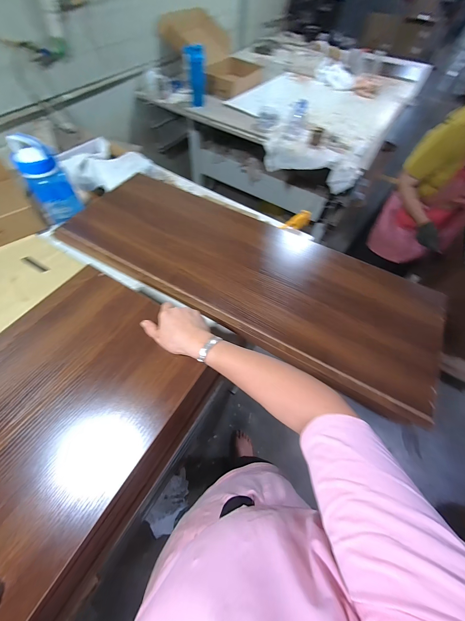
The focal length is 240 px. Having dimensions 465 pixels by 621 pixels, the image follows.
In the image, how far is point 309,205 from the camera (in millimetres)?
1726

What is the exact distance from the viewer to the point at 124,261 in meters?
0.604

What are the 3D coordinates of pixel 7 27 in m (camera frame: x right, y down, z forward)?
(-0.844, -1.060, 0.888)

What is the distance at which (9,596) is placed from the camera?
273 millimetres

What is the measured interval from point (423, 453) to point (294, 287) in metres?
1.378

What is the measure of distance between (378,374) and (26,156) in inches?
38.89

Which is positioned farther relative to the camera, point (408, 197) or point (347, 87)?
point (347, 87)

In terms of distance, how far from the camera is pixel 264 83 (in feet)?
5.135

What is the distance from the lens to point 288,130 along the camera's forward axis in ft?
3.998

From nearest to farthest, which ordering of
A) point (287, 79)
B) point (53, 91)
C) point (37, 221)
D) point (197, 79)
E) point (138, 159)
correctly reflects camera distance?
1. point (37, 221)
2. point (138, 159)
3. point (53, 91)
4. point (197, 79)
5. point (287, 79)

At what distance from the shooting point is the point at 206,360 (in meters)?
0.373

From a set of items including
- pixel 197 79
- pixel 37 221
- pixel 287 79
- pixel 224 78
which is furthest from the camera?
pixel 287 79

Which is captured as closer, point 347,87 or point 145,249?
point 145,249

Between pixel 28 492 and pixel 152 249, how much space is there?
1.696ft

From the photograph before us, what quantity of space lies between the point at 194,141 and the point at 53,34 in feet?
3.089

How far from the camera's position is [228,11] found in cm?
182.8

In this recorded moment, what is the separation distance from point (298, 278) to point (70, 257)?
0.709 m

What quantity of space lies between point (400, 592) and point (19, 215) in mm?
1084

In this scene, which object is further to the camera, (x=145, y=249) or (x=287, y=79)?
(x=287, y=79)

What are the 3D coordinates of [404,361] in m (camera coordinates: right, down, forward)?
(0.360, 0.107, 0.496)

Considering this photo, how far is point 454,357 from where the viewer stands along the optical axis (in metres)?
1.480

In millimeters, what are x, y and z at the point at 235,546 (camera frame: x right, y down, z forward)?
(3, 230, 231)

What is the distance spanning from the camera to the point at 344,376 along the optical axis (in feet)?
1.561
